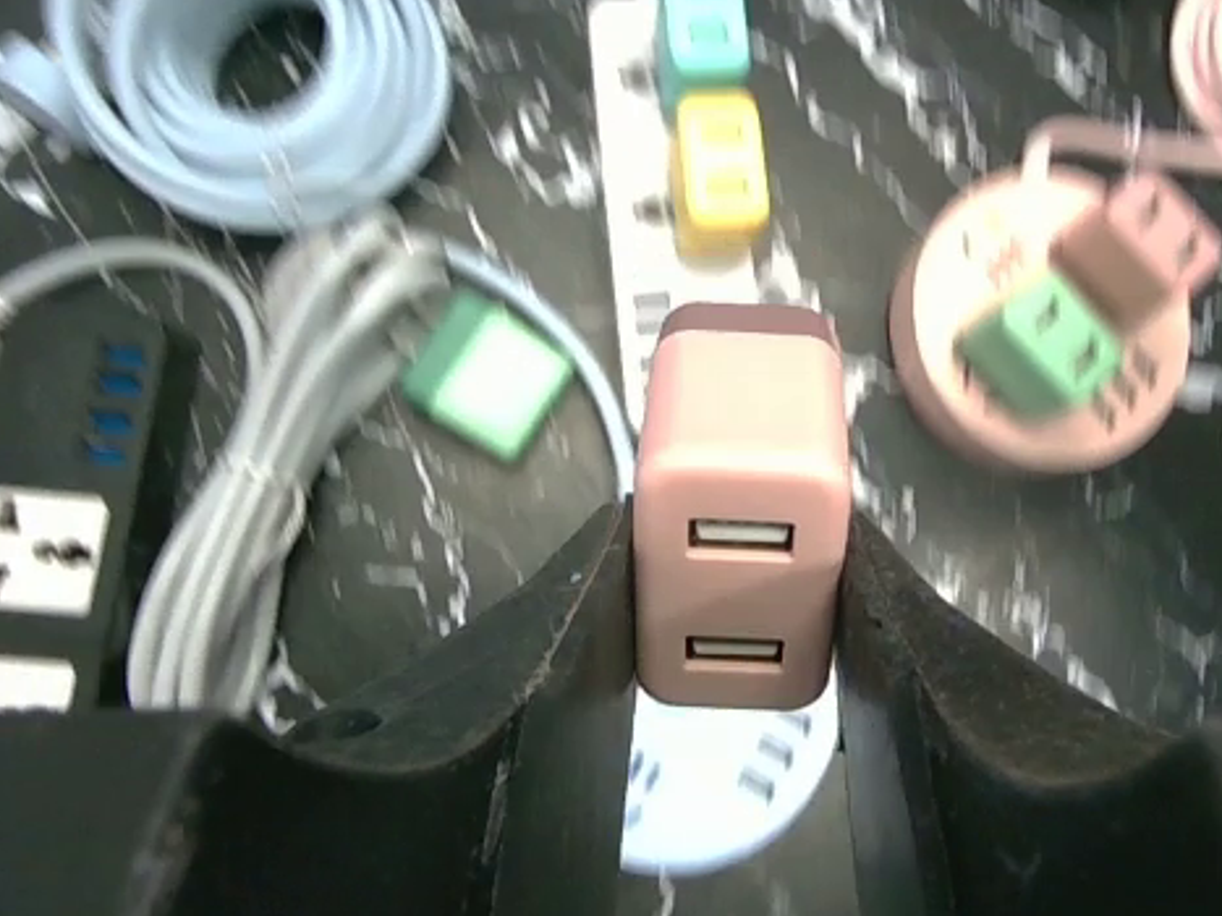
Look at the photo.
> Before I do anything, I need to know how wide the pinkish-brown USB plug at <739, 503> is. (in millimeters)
My estimate is 25 mm.
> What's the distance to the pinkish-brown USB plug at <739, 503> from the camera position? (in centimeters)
About 12.0 cm.
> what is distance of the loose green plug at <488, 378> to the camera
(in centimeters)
That's 34.0 cm.
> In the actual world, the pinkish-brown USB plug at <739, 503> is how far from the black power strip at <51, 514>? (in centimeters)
Estimated: 28.2 cm.
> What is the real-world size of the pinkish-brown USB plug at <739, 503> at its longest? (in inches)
Roughly 2.1 in.
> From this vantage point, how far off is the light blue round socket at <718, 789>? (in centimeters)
The camera is 32.7 cm from the light blue round socket at <718, 789>.
